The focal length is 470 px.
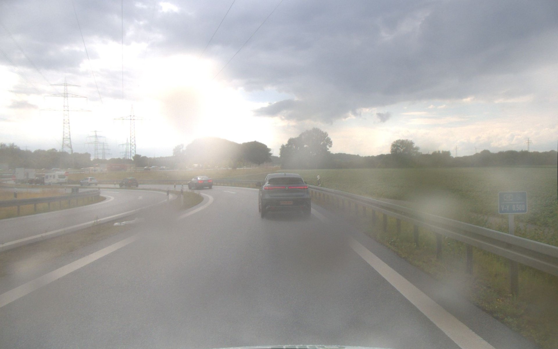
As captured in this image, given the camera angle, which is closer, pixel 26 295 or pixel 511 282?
pixel 26 295

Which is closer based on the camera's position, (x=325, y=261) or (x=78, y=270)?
(x=78, y=270)

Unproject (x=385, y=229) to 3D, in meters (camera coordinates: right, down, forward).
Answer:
(2.75, 1.48, 12.64)

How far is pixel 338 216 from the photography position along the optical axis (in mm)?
15327

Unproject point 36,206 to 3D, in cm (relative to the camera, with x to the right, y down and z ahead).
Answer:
(-1379, 184, 2621)

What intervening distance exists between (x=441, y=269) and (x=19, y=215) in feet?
77.6

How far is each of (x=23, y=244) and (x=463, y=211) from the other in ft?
36.4

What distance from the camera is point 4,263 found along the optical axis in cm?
863

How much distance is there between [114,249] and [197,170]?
15736mm

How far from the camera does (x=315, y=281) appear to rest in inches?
263

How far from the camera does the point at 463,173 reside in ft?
25.1

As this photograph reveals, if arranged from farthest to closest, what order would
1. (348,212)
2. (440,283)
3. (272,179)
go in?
(348,212) > (272,179) > (440,283)

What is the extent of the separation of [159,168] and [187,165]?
1.44 meters

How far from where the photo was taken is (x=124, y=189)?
6653 cm

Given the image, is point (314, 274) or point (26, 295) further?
point (314, 274)

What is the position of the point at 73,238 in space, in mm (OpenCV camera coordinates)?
(-5397, 1633, 12063)

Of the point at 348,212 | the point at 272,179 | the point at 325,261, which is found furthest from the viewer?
the point at 348,212

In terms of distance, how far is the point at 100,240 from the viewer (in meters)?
11.0

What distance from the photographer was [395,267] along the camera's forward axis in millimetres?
7607

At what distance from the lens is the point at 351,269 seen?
296 inches

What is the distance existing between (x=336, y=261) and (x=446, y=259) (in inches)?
77.2

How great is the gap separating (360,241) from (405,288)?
14.0ft

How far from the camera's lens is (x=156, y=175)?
24.8 m
